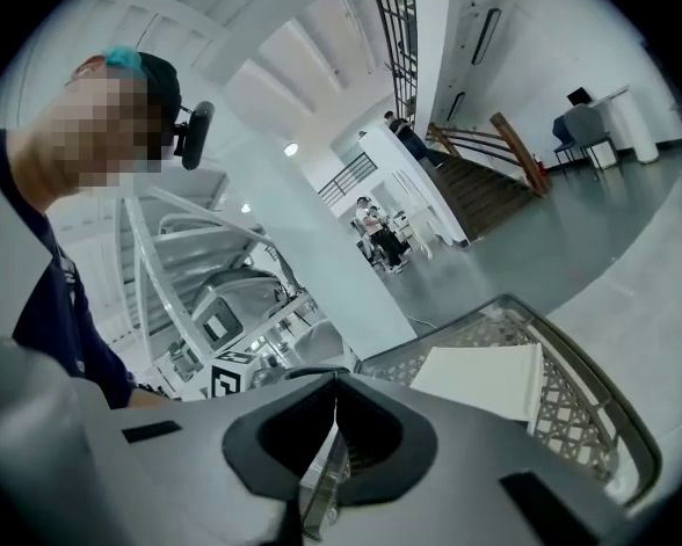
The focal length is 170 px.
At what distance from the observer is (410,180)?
8.321 feet

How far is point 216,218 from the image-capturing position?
558 millimetres

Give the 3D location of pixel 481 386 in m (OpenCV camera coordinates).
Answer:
(0.245, 0.192, 0.218)

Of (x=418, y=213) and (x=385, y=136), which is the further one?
(x=418, y=213)

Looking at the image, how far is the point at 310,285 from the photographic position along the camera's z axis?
0.693 m

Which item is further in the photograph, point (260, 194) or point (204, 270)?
point (204, 270)

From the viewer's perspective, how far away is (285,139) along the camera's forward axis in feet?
14.772

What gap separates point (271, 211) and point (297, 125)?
5.858 m

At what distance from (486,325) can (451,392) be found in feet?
0.976

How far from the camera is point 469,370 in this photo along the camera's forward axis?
26.4 cm

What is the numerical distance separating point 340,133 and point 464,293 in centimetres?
633.0

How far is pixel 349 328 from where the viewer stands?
705 millimetres

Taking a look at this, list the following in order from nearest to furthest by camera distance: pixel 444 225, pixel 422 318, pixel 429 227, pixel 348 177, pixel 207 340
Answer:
pixel 207 340 → pixel 422 318 → pixel 444 225 → pixel 429 227 → pixel 348 177

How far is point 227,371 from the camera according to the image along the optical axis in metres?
0.181

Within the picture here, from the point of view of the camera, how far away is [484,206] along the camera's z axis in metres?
2.085

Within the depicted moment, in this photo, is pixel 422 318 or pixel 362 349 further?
pixel 422 318

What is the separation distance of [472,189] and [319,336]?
3.198 m

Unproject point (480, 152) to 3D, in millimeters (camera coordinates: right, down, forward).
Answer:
(2487, -2190, 2311)

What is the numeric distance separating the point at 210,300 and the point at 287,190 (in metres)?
0.483

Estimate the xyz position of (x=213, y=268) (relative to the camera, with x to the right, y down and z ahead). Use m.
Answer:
(-0.686, -0.033, 0.822)

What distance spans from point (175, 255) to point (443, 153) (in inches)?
196.29

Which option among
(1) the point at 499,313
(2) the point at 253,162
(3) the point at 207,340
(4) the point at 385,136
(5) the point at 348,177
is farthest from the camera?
(5) the point at 348,177

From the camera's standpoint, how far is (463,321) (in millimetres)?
500
